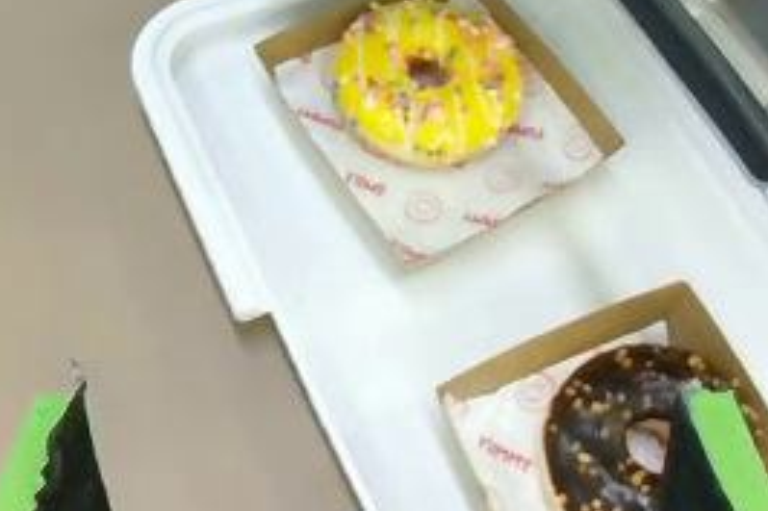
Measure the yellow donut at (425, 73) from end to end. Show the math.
Physical span ≈ 9.4 cm
Opposite edges: (336, 55), (518, 111)
Span in pixels = √((518 - 336)² + (111 - 55)²) = 190 px
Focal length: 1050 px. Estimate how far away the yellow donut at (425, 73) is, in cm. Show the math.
Depth = focal length × physical span / span in pixels = 1050 × 9.4 / 190 = 51.9 cm
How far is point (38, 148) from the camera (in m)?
0.511
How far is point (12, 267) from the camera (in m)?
0.474
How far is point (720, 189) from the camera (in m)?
0.513
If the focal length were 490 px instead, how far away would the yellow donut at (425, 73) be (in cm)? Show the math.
Depth = focal length × physical span / span in pixels = 490 × 9.4 / 190 = 24.2 cm
